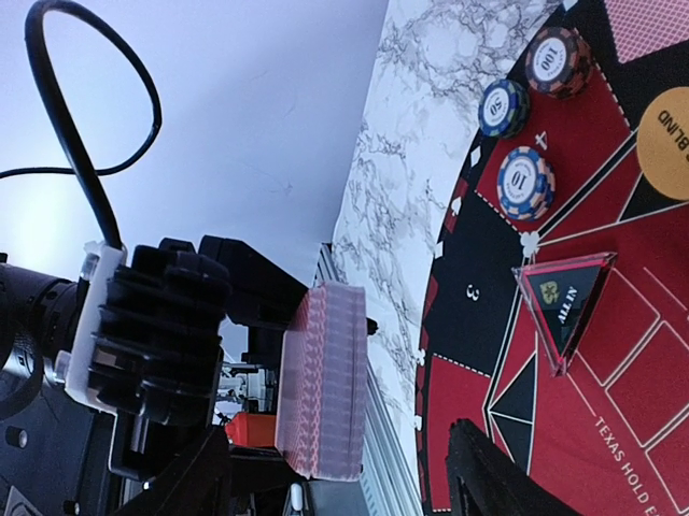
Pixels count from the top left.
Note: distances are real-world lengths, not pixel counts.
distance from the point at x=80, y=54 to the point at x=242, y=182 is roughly 36.0 cm
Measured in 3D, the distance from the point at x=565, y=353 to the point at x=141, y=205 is 65.9 cm.
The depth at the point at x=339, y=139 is 59.9 cm.
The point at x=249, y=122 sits 55.5 cm from the camera.
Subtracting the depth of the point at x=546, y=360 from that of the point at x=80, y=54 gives 25.2 cm.
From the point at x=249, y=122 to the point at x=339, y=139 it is 15.2 cm.
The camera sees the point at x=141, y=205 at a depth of 60.4 cm.
